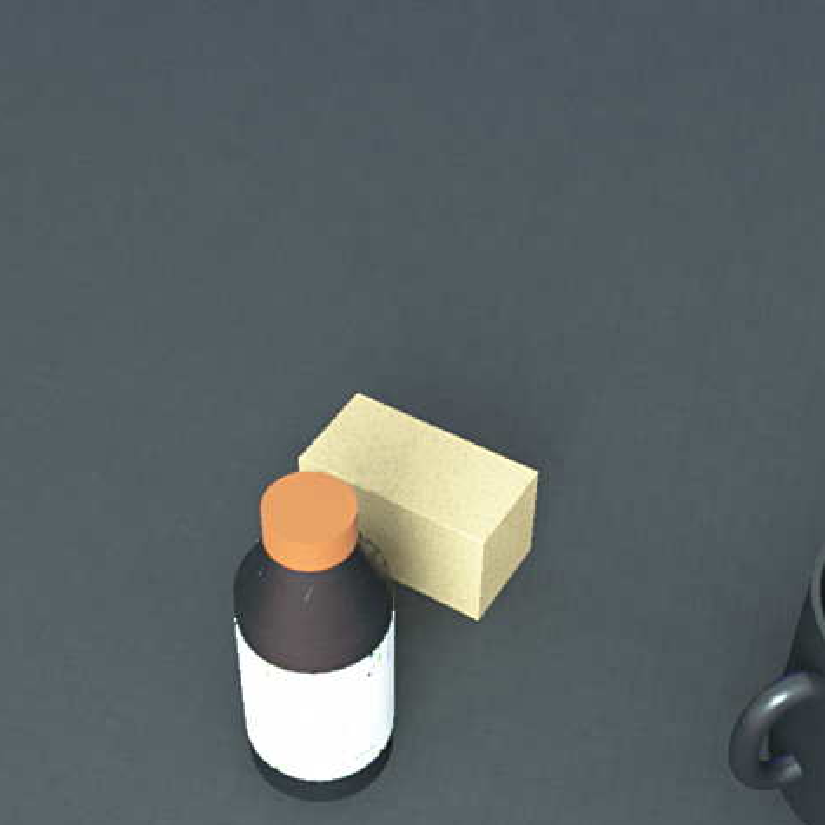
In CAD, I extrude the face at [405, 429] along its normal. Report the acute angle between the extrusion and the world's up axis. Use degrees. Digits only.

0

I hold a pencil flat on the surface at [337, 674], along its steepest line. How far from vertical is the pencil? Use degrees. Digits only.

1

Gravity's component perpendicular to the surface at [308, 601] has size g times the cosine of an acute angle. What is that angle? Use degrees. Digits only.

63

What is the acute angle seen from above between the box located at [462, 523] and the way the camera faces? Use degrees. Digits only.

59

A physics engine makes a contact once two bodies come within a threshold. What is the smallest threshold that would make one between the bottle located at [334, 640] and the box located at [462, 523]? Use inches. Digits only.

2.0

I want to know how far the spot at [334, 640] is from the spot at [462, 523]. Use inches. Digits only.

4.2

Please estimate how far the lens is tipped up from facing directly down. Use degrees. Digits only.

45

